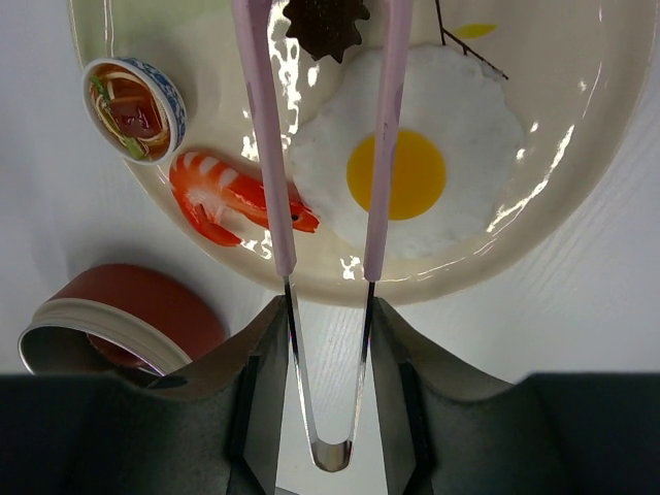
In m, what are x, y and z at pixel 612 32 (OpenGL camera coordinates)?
(0.087, 0.069, -0.125)

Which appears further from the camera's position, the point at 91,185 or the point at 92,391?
the point at 91,185

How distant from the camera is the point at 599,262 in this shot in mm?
181

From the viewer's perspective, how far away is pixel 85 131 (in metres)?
0.199

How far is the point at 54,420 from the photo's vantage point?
0.032m

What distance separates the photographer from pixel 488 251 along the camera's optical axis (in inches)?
7.09

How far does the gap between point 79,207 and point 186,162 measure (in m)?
0.100

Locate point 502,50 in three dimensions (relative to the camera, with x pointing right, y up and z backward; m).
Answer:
(0.057, 0.068, -0.134)

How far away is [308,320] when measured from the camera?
0.812 ft

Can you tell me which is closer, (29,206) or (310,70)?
(310,70)

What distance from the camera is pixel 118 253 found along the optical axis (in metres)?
0.250

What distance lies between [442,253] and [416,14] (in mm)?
98

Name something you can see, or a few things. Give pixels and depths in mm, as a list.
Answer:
- plate [598, 144]: 144 mm

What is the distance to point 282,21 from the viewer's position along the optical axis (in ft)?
0.470

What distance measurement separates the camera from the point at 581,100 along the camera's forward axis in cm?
13.8

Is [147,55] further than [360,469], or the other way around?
[360,469]

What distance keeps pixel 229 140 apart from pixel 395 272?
0.100 m

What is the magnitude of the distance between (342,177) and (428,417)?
0.123 metres
